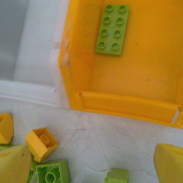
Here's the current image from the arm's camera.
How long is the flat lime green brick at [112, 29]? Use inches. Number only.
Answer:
2.5
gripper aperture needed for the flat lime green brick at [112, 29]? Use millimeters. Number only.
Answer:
31
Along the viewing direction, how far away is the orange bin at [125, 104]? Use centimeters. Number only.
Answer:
16.1
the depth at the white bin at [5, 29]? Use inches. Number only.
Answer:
8.7
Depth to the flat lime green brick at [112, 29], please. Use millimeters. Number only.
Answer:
203
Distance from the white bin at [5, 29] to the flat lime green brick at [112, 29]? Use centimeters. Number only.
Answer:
14.0
